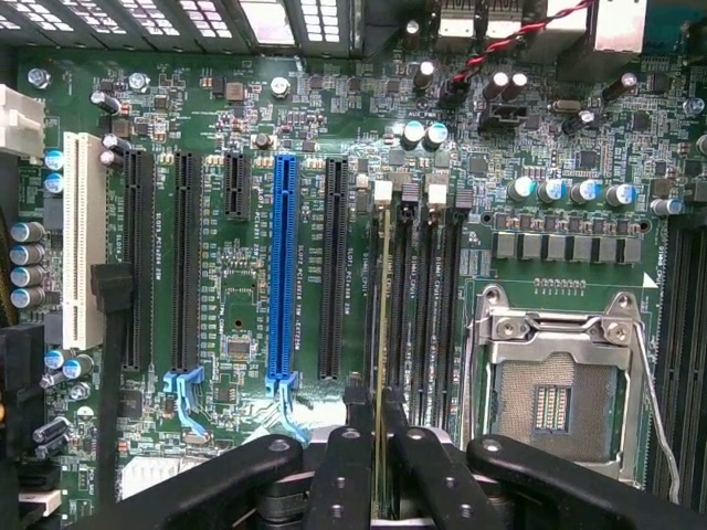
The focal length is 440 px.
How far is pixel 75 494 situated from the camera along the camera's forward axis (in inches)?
7.54

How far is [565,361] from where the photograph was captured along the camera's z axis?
183 millimetres

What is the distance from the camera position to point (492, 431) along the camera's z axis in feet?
0.61

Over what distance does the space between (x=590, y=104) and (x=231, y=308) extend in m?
0.17

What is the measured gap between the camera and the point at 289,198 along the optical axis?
17.3 cm

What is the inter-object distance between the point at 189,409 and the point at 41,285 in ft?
0.27

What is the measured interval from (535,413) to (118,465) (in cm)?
18.3

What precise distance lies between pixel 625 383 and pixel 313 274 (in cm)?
14.2

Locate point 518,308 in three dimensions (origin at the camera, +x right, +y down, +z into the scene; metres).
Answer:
(0.071, 0.016, 0.184)

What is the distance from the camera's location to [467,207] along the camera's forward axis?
16.3cm

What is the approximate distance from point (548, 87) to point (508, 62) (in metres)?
0.02

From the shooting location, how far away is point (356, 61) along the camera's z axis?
0.590 feet

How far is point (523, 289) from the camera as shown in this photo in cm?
18.4

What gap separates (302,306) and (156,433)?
8.6 cm

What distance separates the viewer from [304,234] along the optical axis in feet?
0.60

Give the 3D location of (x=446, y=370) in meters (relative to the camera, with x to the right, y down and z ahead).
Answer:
(0.040, 0.043, 0.185)

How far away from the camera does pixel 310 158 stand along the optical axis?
182mm

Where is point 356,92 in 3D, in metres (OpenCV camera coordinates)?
(0.002, -0.074, 0.181)
